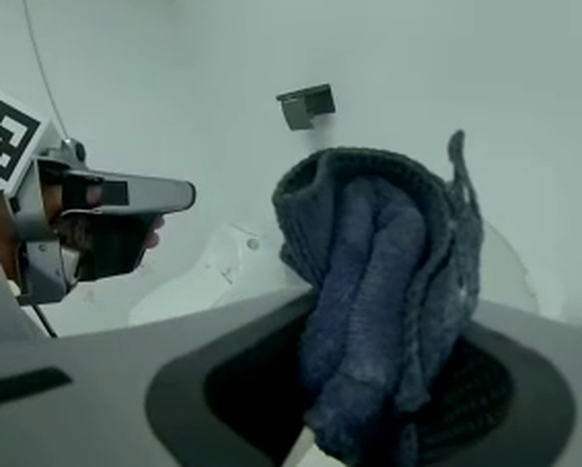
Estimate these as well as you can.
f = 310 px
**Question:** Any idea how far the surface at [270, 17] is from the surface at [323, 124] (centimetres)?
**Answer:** 47.0 centimetres

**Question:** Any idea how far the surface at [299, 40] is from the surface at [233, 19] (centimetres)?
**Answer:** 44.9 centimetres

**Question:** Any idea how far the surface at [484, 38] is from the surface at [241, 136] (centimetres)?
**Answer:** 118.0 centimetres

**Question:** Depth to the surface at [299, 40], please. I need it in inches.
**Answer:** 36.7 inches

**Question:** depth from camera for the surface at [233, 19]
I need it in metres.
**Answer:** 1.156 metres

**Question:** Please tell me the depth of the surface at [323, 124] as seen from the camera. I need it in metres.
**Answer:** 1.029 metres

